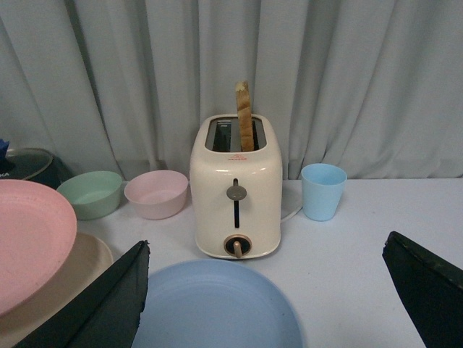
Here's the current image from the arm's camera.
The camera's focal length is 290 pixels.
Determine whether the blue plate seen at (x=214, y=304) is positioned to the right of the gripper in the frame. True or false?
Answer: false
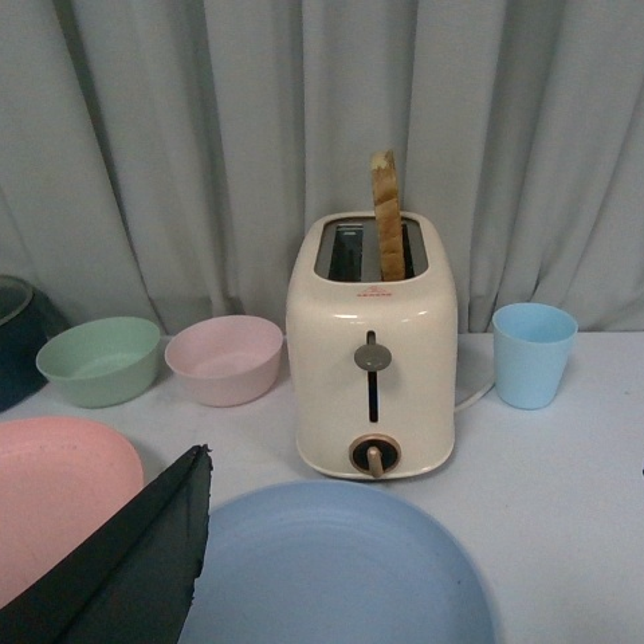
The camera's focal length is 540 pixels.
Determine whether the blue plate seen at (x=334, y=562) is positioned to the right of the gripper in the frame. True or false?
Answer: false
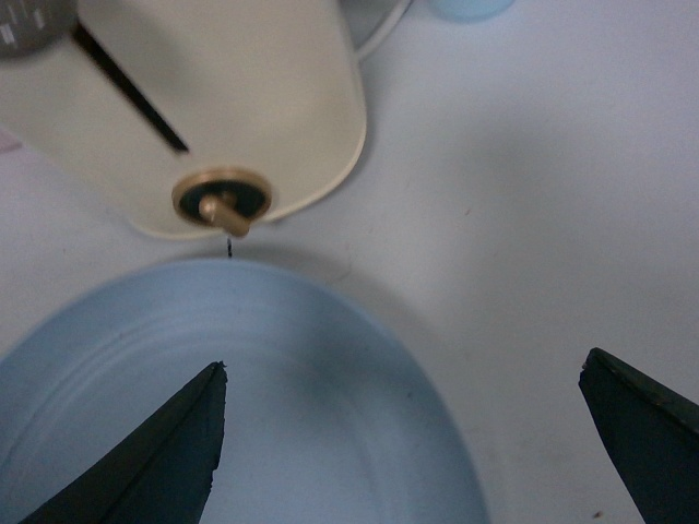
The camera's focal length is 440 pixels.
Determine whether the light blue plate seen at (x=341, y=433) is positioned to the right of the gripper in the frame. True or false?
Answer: false
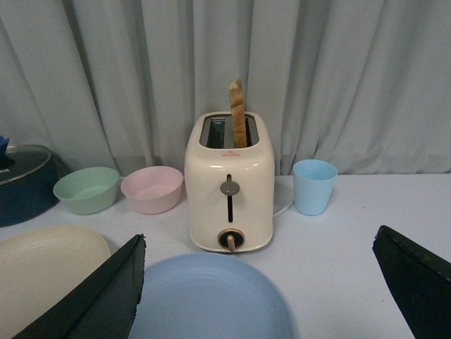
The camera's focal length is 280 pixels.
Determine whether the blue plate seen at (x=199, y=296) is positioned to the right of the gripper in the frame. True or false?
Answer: false
